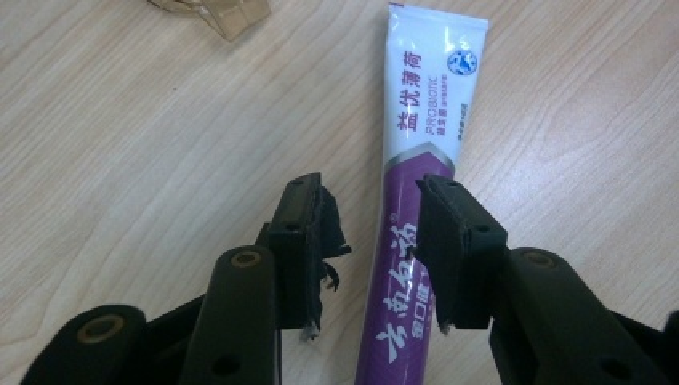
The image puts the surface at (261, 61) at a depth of 16.7 cm.
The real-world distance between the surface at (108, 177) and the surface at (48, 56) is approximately 6.7 cm.
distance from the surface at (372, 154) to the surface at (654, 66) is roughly 13.8 cm
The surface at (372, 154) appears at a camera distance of 16.4 cm.
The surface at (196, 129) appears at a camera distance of 16.7 cm.
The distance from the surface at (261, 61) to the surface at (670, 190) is 20.0 cm.
